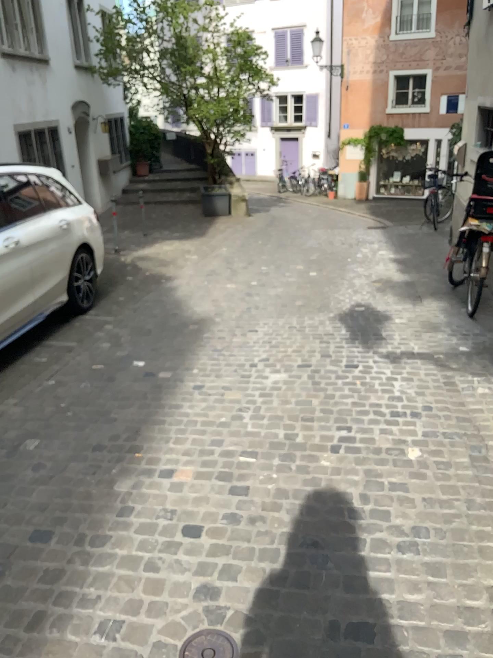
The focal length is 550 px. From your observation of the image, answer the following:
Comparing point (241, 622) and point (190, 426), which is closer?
point (241, 622)

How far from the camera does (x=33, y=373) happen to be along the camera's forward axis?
4.08m

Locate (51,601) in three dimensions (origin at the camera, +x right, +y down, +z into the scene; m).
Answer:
(-0.69, 1.00, 1.97)

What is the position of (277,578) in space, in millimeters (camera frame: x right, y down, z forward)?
(117, 944, 2029)

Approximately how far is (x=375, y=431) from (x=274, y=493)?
2.57 feet

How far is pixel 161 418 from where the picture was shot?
3285mm

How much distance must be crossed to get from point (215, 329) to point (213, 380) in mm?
1141

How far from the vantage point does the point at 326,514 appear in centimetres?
237

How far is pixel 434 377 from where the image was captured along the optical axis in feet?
12.1

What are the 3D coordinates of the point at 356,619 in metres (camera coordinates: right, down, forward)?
(0.37, 0.99, 1.83)

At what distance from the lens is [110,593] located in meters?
1.99

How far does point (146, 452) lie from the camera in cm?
292

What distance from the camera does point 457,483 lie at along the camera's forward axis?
253cm

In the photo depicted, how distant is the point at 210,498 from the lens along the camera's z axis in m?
2.51

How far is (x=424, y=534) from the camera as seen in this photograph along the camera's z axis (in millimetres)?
2217

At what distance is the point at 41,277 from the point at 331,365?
2.45 m

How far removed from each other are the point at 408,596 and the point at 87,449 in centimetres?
178

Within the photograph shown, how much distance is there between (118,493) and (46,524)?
1.10 ft

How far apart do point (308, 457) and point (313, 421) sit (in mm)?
393
